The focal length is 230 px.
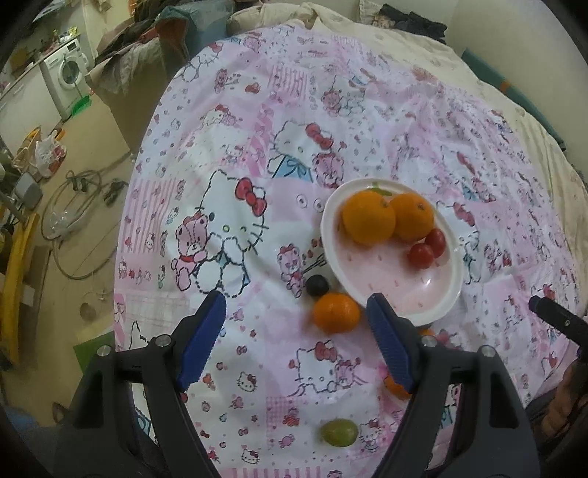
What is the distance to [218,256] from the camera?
0.212 metres

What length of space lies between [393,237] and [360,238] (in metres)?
0.064

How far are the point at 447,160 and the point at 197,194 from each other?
0.436 m

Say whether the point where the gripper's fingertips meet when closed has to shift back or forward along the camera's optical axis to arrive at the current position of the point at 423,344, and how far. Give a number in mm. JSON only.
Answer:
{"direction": "back", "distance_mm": 64}

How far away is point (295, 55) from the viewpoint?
0.430 m

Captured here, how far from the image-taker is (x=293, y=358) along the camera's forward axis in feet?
0.607

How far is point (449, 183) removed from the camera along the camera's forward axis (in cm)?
32.1

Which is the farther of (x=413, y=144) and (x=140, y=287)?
(x=413, y=144)

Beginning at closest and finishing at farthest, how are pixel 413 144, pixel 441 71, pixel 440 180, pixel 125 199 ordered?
pixel 125 199
pixel 440 180
pixel 413 144
pixel 441 71

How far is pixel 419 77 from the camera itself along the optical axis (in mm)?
517

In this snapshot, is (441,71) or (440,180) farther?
(441,71)

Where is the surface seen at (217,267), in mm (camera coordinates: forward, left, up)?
(207, 75, -30)

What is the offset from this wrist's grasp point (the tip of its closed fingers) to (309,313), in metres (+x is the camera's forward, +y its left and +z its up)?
(0.080, -0.014, -0.040)

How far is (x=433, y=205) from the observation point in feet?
0.923

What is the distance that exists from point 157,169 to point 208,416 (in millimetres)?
303

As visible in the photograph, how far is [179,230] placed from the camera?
216mm

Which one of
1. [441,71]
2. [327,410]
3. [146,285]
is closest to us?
[327,410]

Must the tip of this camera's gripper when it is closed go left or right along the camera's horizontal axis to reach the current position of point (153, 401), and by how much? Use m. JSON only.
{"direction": "left", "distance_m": 0.040}

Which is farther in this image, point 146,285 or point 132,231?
point 132,231

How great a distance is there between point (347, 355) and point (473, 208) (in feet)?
1.051

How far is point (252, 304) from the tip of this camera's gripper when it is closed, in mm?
86

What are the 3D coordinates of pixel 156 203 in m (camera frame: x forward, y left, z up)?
(0.253, 0.180, 0.042)

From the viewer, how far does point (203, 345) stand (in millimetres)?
79

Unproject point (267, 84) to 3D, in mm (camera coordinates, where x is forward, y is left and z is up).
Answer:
(351, 52, 280)

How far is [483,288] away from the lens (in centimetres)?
24.3

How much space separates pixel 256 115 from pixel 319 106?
12.9 centimetres

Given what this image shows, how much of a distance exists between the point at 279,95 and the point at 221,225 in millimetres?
279
